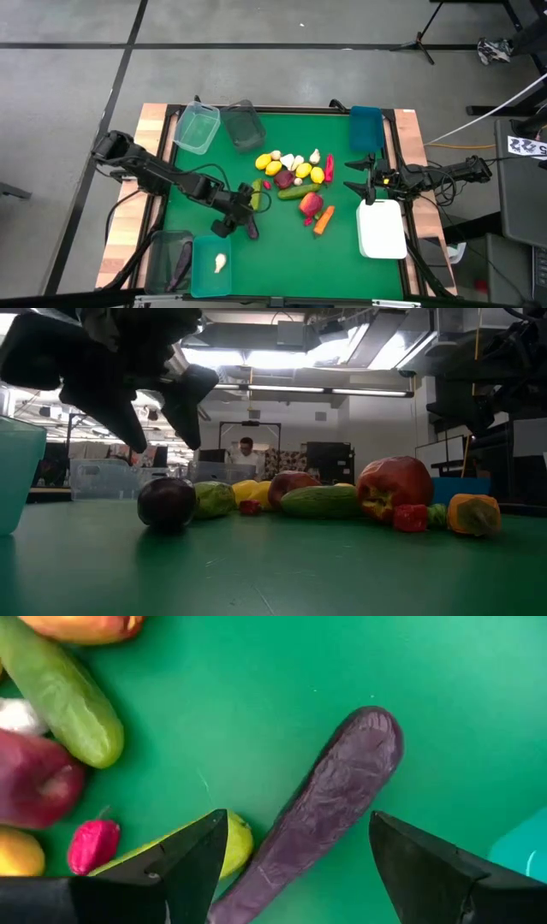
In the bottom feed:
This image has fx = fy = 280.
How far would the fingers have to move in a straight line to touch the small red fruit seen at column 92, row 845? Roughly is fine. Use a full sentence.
The Euclidean distance from the gripper fingertips to the small red fruit seen at column 92, row 845 is 6 in.

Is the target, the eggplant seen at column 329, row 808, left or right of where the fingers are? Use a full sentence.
Horizontally, the eggplant seen at column 329, row 808 is offset from the gripper to the right.

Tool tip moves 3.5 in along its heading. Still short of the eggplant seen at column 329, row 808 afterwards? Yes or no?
No.

